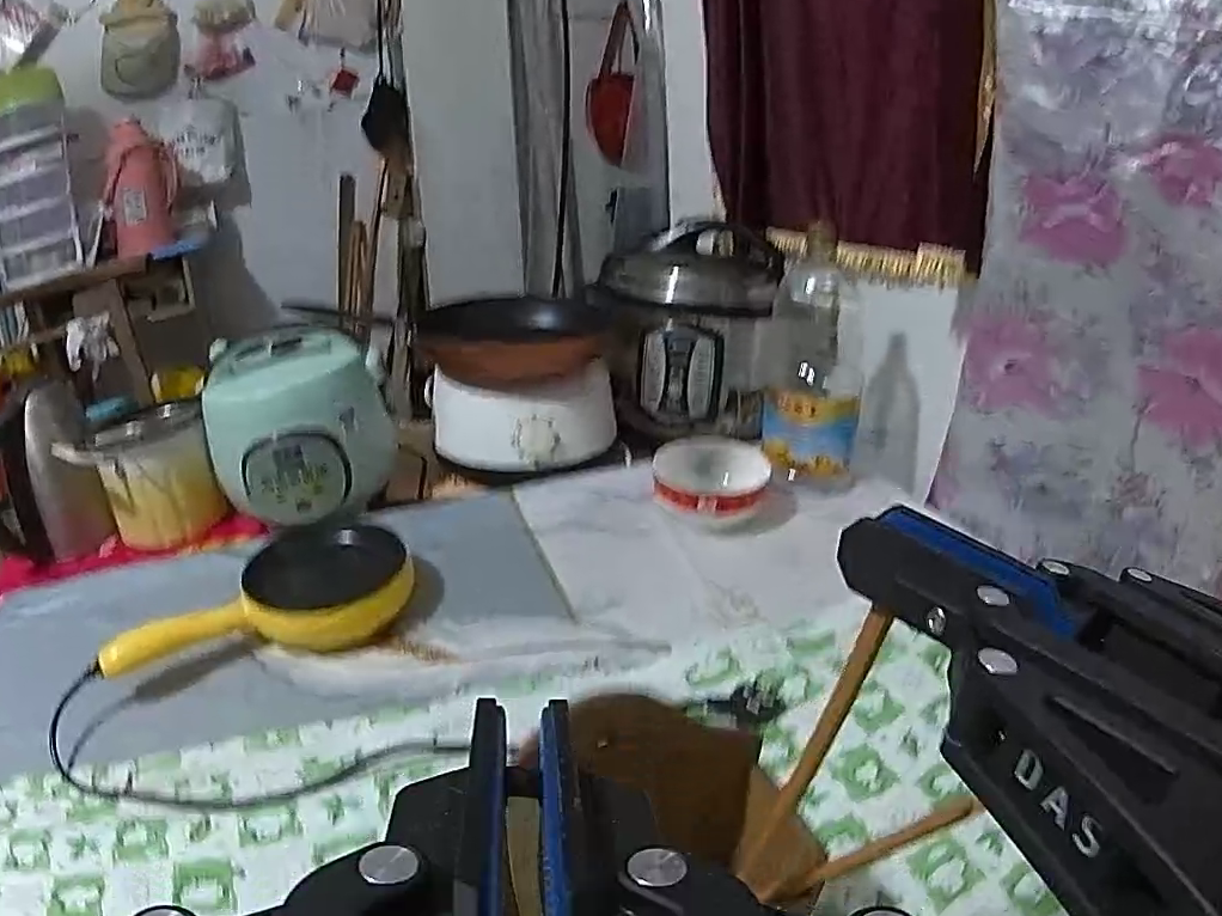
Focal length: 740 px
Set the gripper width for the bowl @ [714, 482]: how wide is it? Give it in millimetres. 114
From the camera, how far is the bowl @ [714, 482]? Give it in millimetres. 698
